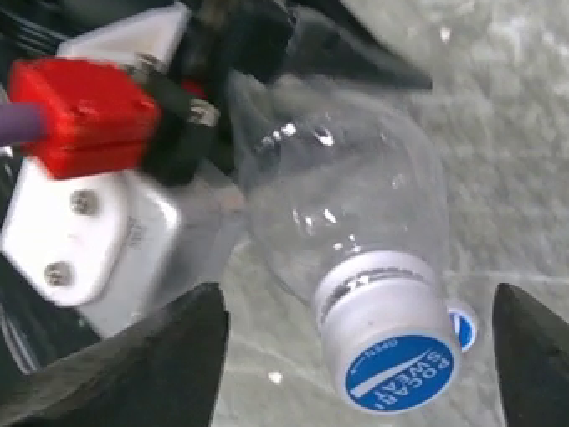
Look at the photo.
the bottle cap near (392, 352) distance from viewpoint ... 0.138 m
the bottle cap near (392, 352) measured width ... 0.028 m
